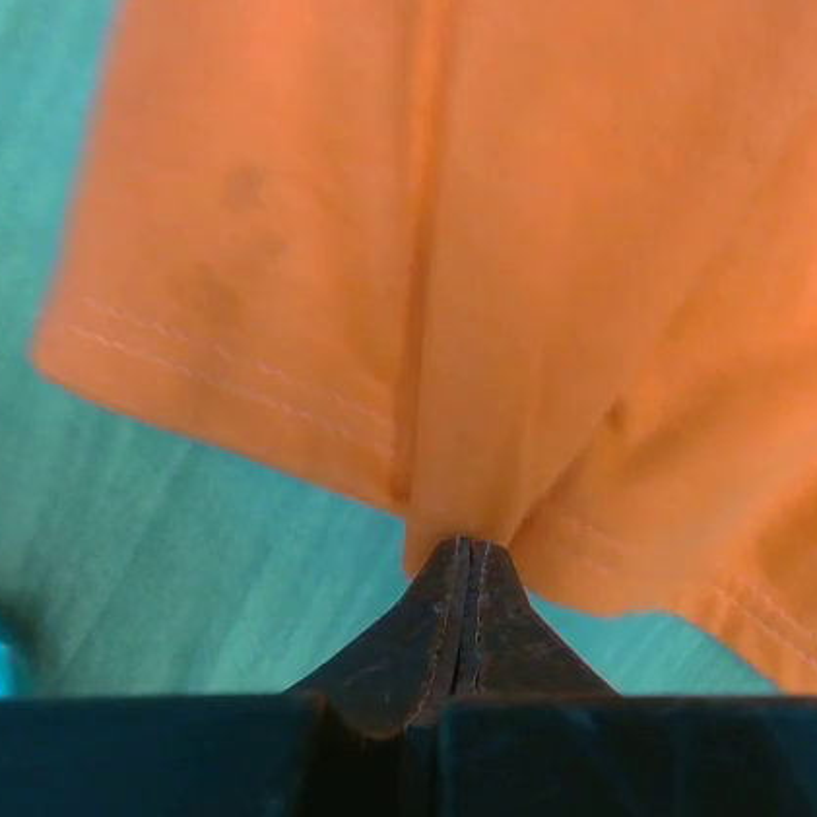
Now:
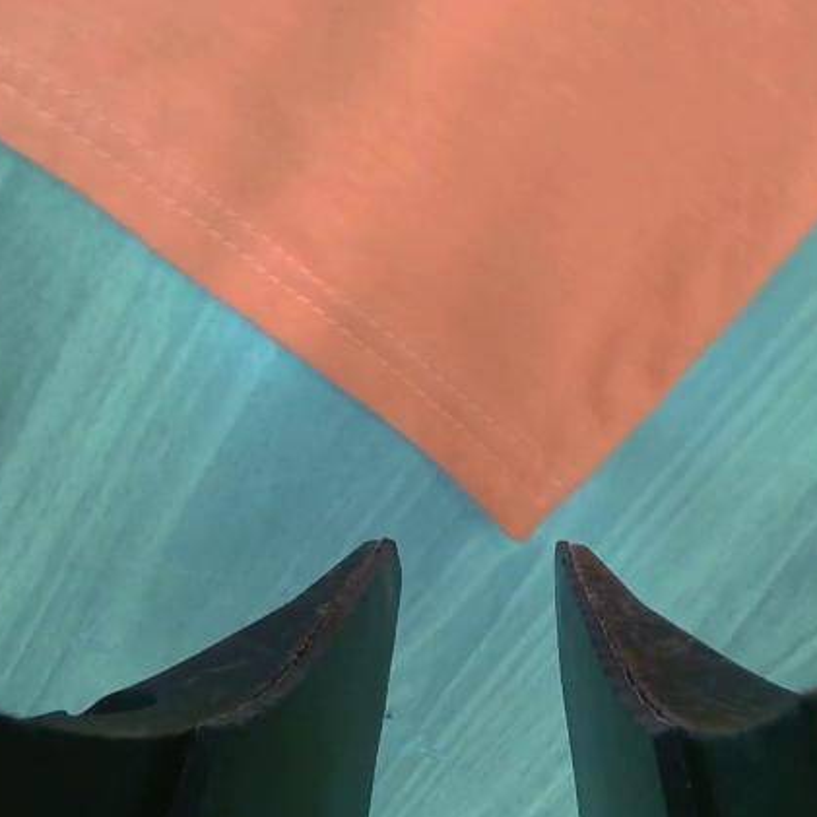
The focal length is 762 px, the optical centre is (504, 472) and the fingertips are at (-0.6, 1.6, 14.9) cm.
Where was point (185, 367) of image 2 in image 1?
[366, 604]
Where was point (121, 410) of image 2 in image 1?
[307, 644]
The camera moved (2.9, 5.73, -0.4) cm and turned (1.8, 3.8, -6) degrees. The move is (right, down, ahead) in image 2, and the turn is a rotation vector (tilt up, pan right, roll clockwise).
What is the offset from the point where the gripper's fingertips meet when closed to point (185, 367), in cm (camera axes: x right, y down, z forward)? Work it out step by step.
Same point in image 1: (366, 604)
Lens distortion: small
With the camera's turn undone = (366, 604) rotated by (-1.8, -3.8, 6) degrees = (298, 613)
Parallax in y = 613 − 367 = 246 px
Pixels from centre = 613 − 472 = 141 px
Depth = (focal length × move down − pixels from centre × move ahead) / parallax = (762 × 5.73 − 141 × (-0.4)) / 246 = (4366.26 − (-56.4)) / 246 = 4422.66 / 246 = 18.0 cm
Right of the camera = (x − centre x) × depth / focal length = (185 − 504) × 18.0 / 762 = -7.5 cm
Down from the camera = (y − centre y) × depth / focal length = (367 − 472) × 18.0 / 762 = -2.5 cm
Offset = (right, down, depth) − fingertips = (-7.5, -2.5, 18.0) − (-0.6, 1.6, 14.9) = (-6.9, -4.1, 3.1) cm
If I closed now, would that point be between the fingertips? no
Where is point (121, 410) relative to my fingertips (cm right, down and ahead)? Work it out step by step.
Same point in image 1: (307, 644)
Lens distortion: small
With the camera's turn undone = (307, 644) rotated by (-1.8, -3.8, 6) degrees = (232, 648)
Parallax in y = 648 − 410 = 238 px
Pixels from centre = 648 − 472 = 176 px
Depth = (focal length × move down − pixels from centre × move ahead) / parallax = (762 × 5.73 − 176 × (-0.4)) / 238 = (4366.26 − (-70.4)) / 238 = 4436.66 / 238 = 18.6 cm
Right of the camera = (x − centre x) × depth / focal length = (121 − 504) × 18.6 / 762 = -9.3 cm
Down from the camera = (y − centre y) × depth / focal length = (410 − 472) × 18.6 / 762 = -1.5 cm
Offset = (right, down, depth) − fingertips = (-9.3, -1.5, 18.6) − (-0.6, 1.6, 14.9) = (-8.7, -3.1, 3.7) cm
If I closed now, would that point be between the fingertips? no
